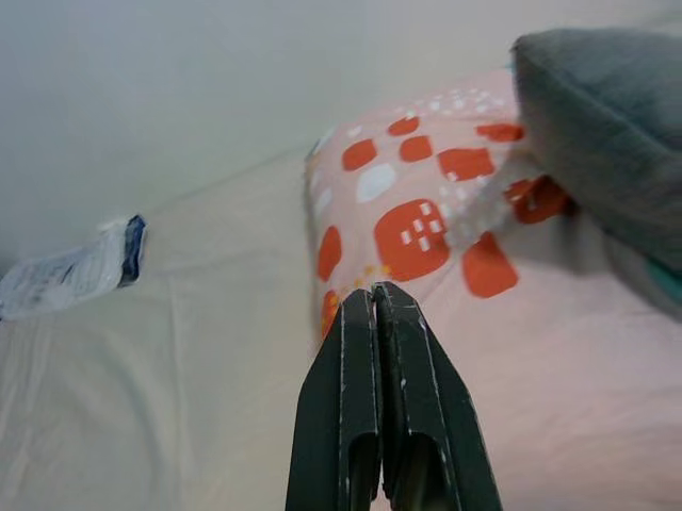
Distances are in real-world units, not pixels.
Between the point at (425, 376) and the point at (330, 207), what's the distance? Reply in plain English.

I'd say 40.4 cm.

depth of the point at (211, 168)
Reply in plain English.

It's roughly 85.2 cm from the lens.

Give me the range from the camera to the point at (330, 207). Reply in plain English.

Roughly 46.9 cm.

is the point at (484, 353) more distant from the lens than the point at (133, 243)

Nope.

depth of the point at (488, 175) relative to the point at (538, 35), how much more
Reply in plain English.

17.9 cm.

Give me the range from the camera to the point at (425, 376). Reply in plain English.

Estimated at 7.3 cm.

